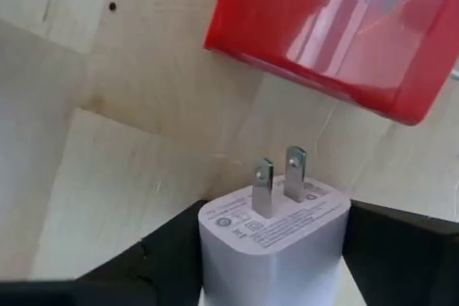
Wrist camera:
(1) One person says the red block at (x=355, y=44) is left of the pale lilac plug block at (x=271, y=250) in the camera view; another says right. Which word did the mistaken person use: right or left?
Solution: left
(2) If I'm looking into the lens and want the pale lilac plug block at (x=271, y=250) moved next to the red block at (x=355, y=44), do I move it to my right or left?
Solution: left
